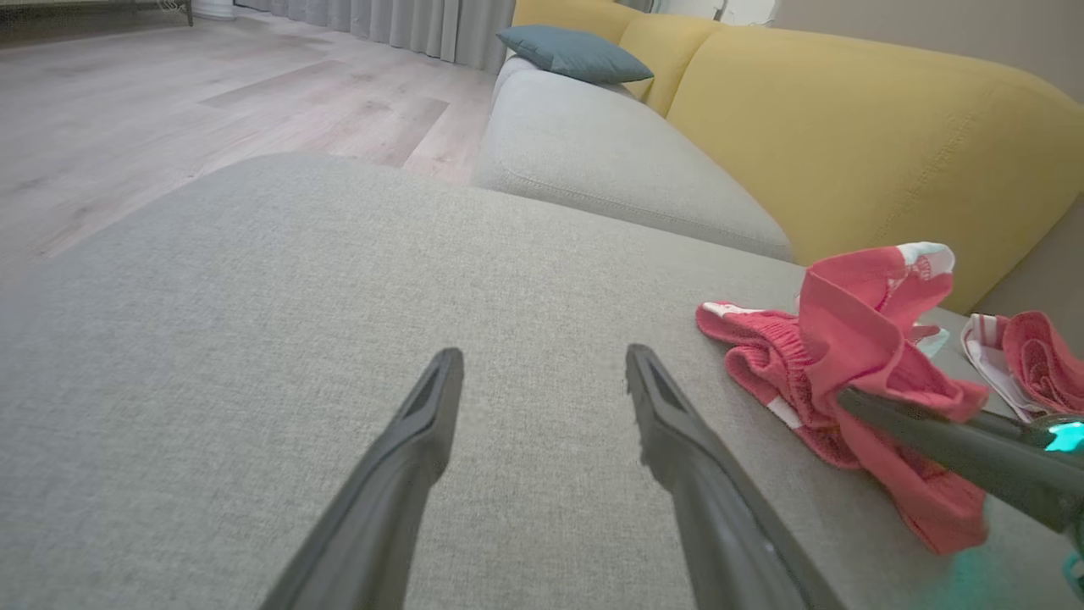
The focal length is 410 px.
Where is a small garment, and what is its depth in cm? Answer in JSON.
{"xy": [822, 350], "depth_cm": 20.6}
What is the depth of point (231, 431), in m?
0.17
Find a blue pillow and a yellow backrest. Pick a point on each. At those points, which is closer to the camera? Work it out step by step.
Blue pillow: at (573, 53), depth ≈ 150.4 cm
Yellow backrest: at (893, 145), depth ≈ 61.4 cm
Compare the depths: 61.4 < 150.4
Closer to the camera: yellow backrest
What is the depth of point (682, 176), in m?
0.73
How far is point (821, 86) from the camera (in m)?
0.79
